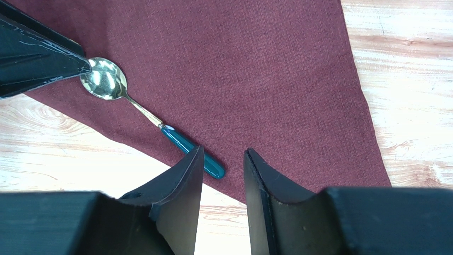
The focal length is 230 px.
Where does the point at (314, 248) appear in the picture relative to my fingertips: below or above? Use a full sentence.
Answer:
In the picture, the point at (314, 248) is below the fingertips.
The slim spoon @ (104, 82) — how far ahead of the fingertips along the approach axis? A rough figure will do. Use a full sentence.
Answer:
Counting only the direction the gripper points, the slim spoon @ (104, 82) is ahead of the jaw tips by 4 inches.
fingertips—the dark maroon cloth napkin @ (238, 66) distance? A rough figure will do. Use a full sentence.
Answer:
Right now, the dark maroon cloth napkin @ (238, 66) is 5 inches from the gripper tips.
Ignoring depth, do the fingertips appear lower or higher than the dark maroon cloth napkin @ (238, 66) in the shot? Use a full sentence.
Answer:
In the shot, the fingertips appear lower than the dark maroon cloth napkin @ (238, 66).
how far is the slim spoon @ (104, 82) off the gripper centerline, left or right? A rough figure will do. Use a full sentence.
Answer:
To be in line with the slim spoon @ (104, 82), the fingertips should slide 5 inches left.
